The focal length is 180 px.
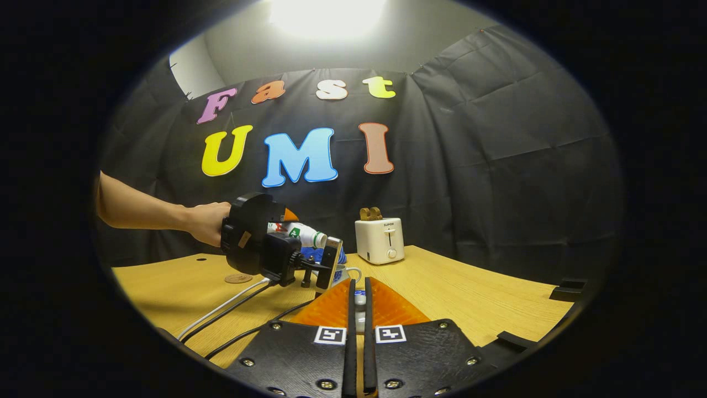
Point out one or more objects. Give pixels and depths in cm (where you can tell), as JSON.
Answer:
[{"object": "teapot lid", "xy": [359, 299]}, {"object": "coaster", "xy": [238, 278], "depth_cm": 40.0}]

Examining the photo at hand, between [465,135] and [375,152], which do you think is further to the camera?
[375,152]

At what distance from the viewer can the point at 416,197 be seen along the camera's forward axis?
2.659 ft

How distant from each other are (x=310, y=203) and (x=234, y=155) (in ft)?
1.627

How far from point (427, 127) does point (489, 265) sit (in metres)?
0.802

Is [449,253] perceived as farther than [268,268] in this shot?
Yes

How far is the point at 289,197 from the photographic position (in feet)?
2.461

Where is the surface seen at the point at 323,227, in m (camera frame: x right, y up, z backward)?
(-0.138, -0.121, -0.768)

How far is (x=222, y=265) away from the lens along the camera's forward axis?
1.737ft

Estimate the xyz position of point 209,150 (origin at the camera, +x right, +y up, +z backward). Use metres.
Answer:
(-0.805, 0.335, -0.678)

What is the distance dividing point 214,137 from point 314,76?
841 mm

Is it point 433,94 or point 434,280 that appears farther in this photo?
point 433,94

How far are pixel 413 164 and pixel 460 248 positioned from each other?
0.506 meters

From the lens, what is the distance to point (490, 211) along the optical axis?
0.515 m

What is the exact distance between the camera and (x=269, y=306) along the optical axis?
265 millimetres

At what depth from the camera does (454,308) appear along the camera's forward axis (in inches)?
7.94

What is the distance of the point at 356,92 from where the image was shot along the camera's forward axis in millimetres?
907

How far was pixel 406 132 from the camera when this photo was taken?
2.815 feet
